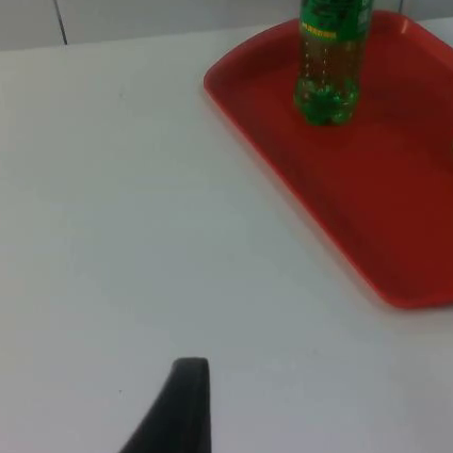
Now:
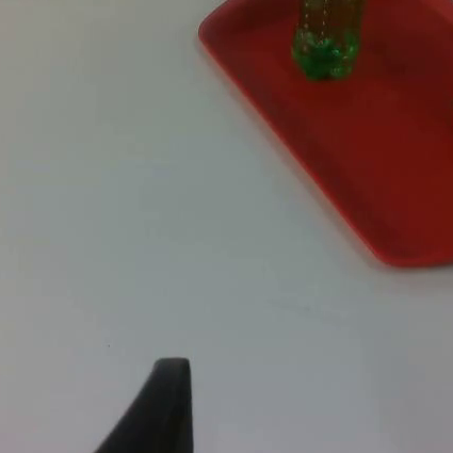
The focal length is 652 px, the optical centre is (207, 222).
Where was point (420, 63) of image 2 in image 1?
[419, 107]
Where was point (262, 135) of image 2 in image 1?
[267, 180]
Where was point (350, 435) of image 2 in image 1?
out of view
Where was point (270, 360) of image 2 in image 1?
[279, 404]
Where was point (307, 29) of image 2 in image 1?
[308, 78]
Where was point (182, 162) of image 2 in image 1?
[189, 208]
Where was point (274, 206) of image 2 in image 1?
[280, 249]
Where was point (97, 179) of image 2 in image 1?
[107, 226]
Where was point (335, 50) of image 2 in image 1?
[336, 97]
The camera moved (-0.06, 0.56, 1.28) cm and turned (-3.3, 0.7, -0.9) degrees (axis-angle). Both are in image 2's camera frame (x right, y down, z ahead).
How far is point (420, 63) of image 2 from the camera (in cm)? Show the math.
In image 1: (419, 107)
Lens distortion: small
With the camera's turn undone = (419, 107) rotated by (3.3, -0.7, 0.9) degrees = (415, 72)
Disparity in y = 72 - 63 = 9 px, too small to triangulate
Estimated depth ~ 62.6 cm
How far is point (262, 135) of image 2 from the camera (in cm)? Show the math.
In image 1: (267, 180)
Lens distortion: small
With the camera's turn undone = (267, 180) rotated by (3.3, -0.7, 0.9) degrees = (260, 143)
Disparity in y = 143 - 135 = 8 px, too small to triangulate
Estimated depth ~ 57.1 cm
